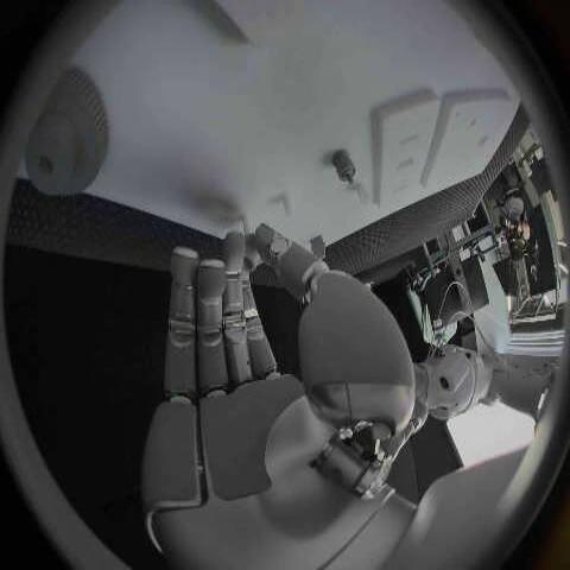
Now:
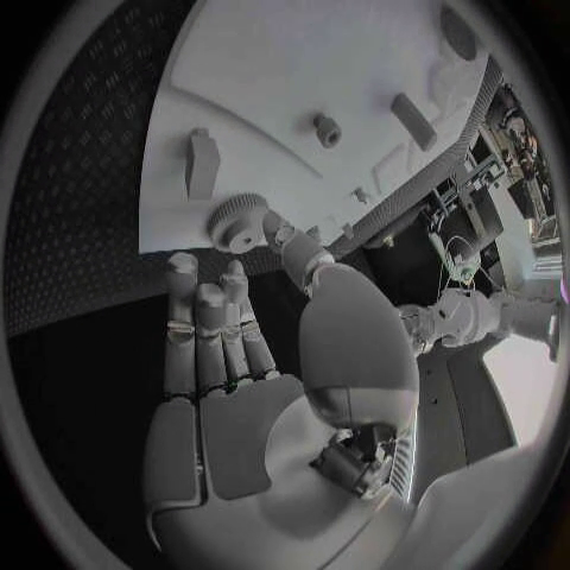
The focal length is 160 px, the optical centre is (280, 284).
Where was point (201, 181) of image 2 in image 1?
moved
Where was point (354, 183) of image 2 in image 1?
[332, 128]
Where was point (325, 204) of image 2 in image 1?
[265, 156]
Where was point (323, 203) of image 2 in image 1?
[257, 147]
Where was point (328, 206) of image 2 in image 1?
[272, 163]
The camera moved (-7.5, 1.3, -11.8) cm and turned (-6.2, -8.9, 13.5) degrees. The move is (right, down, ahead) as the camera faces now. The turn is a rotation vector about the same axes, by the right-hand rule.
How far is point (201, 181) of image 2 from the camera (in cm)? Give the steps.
Same point in image 1: it moved, so can't triangulate
Depth ≈ 6.2 cm
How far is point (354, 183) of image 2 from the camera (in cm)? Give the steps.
Same point in image 1: (332, 128)
Lens distortion: too large to triangulate
Depth ≈ 18.4 cm
